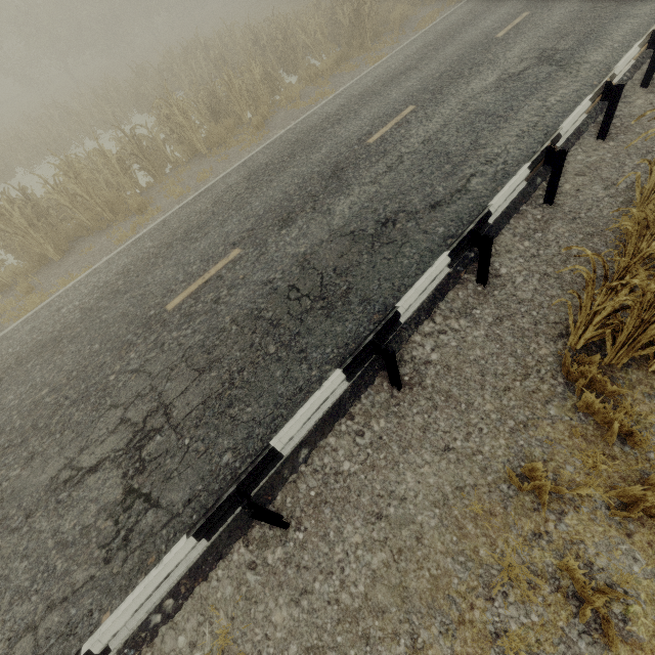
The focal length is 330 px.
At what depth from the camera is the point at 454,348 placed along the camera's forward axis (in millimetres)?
4246

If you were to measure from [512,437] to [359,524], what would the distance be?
184 centimetres

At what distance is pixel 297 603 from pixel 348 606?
50cm

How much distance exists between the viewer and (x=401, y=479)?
3.50m

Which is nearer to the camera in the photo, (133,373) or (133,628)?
(133,628)

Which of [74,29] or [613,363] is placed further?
[74,29]

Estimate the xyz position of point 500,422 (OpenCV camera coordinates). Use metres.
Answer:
(1.89, 1.03, 3.57)

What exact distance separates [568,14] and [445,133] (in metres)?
6.34

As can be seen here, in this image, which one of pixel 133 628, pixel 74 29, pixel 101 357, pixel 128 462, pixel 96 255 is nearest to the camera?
pixel 133 628

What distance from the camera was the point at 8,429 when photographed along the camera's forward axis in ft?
17.1

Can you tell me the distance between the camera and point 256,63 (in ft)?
41.6

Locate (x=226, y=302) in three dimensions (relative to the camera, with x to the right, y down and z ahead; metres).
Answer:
(-1.73, -0.43, 5.63)

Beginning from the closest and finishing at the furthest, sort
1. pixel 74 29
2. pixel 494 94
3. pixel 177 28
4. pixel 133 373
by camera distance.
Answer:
pixel 133 373 < pixel 494 94 < pixel 74 29 < pixel 177 28

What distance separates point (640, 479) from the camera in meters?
2.97

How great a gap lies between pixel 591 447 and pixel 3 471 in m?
7.47

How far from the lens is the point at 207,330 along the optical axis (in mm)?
5352

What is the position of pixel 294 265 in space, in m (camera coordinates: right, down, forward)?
(-0.58, -1.09, 5.74)

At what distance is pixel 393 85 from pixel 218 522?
36.9 ft

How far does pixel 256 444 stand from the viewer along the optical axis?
13.1 ft

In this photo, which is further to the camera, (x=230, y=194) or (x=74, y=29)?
(x=74, y=29)

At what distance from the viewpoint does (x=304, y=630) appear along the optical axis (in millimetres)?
2980

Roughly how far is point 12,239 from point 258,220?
24.1ft

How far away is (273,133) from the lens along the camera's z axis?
34.4 feet
